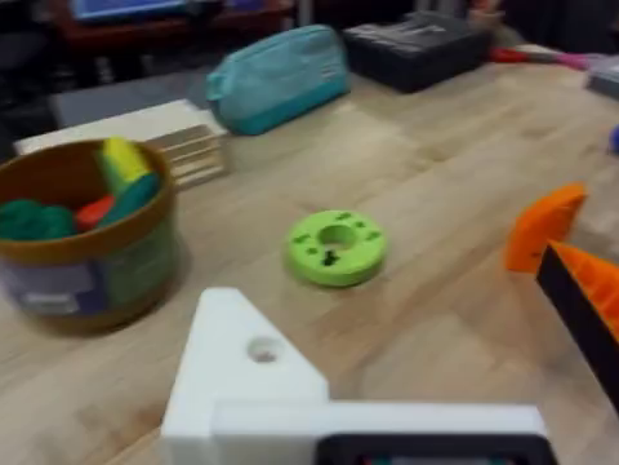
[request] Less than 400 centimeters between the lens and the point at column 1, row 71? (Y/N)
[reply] Y
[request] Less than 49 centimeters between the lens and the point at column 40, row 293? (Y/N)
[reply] Y
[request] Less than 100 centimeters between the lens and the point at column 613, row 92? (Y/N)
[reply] Y
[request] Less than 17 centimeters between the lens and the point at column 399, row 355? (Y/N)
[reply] N
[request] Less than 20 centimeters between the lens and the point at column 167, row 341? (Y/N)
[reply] N
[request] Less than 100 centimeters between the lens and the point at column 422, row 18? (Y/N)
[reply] Y
